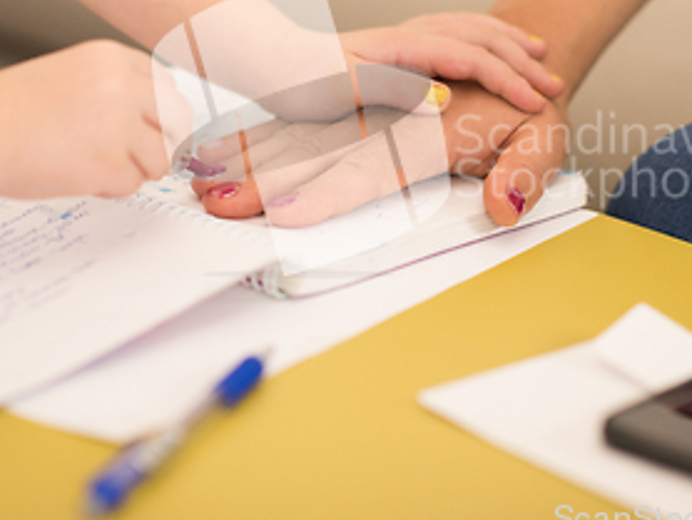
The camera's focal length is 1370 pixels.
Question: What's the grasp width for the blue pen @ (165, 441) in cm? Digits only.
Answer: 1.0

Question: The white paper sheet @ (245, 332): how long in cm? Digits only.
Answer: 29.9

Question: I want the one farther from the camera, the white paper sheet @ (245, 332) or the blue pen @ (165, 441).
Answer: white paper sheet

